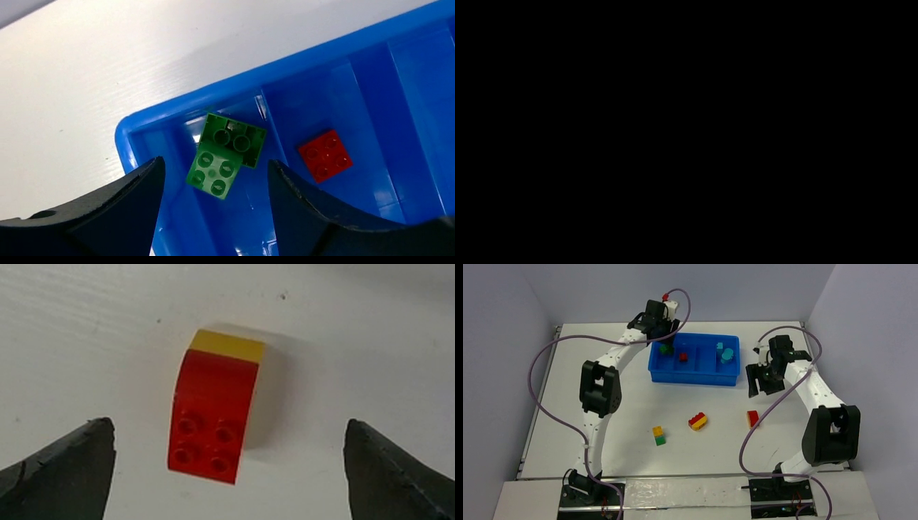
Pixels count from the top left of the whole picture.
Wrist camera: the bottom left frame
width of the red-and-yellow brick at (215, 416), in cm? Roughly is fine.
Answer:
~3 cm
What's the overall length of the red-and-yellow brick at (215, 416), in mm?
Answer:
~65 mm
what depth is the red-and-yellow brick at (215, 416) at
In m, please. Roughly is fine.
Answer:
~0.22 m
